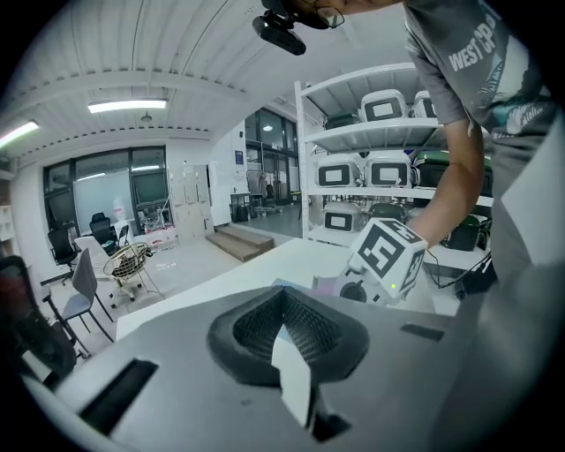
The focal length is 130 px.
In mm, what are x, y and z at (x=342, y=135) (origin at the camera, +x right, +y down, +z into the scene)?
(434, -658, 827)

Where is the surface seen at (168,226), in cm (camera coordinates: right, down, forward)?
(-276.0, 4.5, 262.2)

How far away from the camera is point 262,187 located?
16.001 feet

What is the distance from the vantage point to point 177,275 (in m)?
1.574

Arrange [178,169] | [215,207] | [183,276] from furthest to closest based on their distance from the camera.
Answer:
[215,207], [178,169], [183,276]

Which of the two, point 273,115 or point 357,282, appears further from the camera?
point 273,115

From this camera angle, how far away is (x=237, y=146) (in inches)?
146.70

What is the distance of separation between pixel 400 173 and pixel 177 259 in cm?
310.1

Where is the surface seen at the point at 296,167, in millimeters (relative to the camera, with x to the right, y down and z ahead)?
(652, -2853, 6291)

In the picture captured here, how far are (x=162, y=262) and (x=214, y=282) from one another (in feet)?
8.180

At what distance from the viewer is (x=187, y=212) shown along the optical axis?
2640 mm

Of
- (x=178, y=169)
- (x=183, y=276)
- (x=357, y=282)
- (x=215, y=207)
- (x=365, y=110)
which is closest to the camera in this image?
(x=357, y=282)

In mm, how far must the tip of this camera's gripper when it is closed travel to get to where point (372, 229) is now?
125

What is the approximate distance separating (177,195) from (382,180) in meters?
3.413

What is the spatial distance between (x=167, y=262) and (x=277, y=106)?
653.3 cm

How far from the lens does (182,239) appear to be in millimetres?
2670

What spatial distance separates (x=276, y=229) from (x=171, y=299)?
90.82 inches

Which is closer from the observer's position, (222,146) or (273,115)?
(222,146)

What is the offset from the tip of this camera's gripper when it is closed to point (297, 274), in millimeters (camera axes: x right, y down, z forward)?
(37, 110, 303)

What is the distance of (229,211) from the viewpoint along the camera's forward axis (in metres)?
3.468

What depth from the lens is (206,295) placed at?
32.2cm

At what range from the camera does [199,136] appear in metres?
2.745

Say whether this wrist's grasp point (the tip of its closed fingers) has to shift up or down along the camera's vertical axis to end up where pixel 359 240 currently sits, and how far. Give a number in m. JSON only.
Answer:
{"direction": "up", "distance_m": 0.031}

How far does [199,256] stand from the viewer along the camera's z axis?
215.2 centimetres

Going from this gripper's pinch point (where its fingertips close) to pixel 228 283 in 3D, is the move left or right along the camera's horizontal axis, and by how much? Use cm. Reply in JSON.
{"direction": "left", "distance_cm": 17.8}

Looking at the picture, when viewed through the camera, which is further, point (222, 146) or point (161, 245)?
point (222, 146)

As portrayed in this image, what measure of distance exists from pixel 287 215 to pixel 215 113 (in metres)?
3.116
